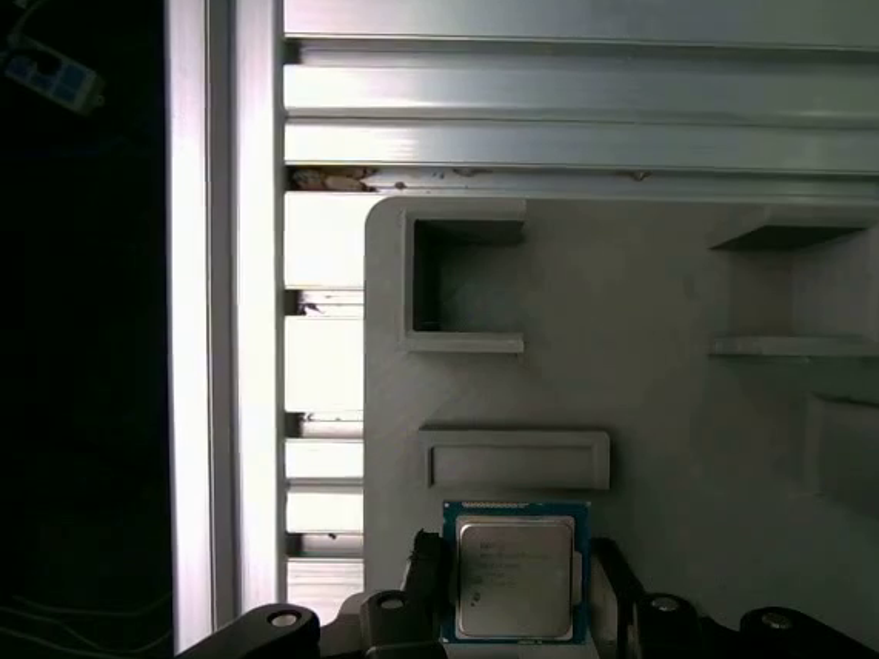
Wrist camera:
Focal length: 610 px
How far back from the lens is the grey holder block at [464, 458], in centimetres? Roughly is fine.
18 cm
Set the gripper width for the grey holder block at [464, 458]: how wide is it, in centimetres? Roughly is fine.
2 cm
